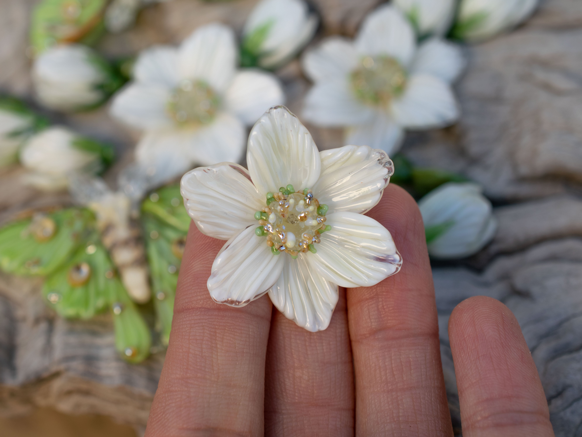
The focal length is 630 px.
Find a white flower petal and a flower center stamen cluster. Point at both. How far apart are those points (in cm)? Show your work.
White flower petal: at (355, 251), depth ~ 12.2 cm
Flower center stamen cluster: at (292, 221), depth ~ 12.1 cm
Gap across the image ~ 1.4 cm
Depth gap = 12.2 - 12.1 = 0.1 cm
Straight-line distance = sqrt(gap across the image**2 + depth gap**2) = sqrt(1.4**2 + 0.1**2) = 1.4 cm
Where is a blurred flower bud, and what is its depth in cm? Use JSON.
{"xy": [61, 157], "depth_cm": 16.6}
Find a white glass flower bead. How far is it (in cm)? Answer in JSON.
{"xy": [293, 220], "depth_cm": 12.1}
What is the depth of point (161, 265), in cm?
15.5
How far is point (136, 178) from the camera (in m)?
0.159
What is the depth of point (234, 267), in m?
0.117
